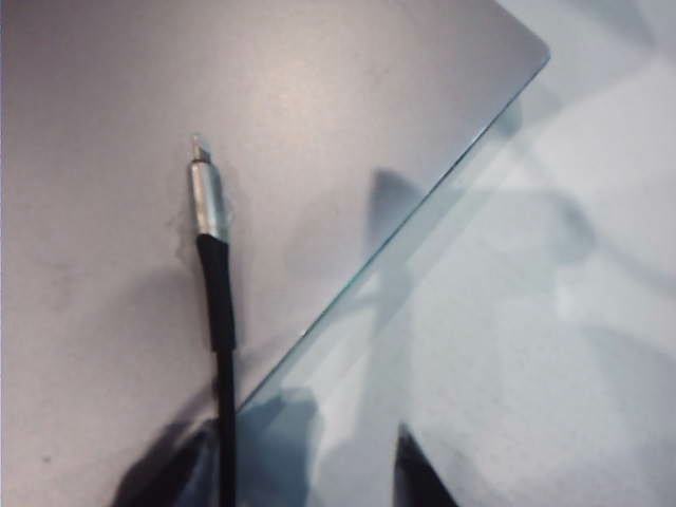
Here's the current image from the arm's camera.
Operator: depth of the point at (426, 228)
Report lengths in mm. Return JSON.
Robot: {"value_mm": 153}
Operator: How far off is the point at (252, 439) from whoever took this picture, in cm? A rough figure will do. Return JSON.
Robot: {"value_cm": 12}
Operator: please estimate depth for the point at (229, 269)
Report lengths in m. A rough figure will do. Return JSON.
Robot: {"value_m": 0.12}
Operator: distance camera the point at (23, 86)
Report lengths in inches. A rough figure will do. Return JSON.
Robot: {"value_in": 5}
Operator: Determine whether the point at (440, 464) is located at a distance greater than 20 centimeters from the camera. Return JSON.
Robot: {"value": false}
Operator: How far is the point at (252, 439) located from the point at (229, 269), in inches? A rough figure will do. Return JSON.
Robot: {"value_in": 2}
